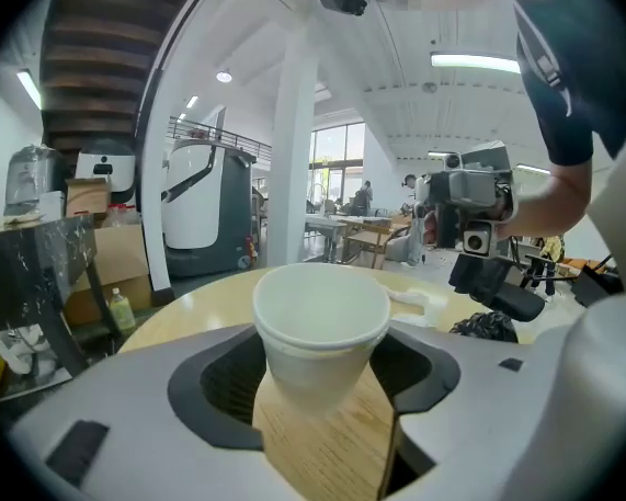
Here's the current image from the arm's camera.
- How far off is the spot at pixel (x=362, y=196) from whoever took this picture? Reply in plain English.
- It's roughly 393.1 centimeters from the lens.
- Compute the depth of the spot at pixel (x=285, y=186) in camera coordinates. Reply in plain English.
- Roughly 112.7 centimeters from the viewpoint.
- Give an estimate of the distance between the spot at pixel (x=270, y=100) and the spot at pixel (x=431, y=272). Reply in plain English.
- Roughly 795.2 centimeters.
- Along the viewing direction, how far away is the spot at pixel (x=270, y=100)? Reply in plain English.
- Around 514.8 centimeters.
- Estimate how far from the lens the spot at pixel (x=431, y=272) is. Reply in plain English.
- Close to 231.8 centimeters.
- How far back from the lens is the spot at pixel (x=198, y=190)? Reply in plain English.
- It's 98.9 centimeters away.
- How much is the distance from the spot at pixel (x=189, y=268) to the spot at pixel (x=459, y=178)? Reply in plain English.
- The distance is about 138.8 centimeters.
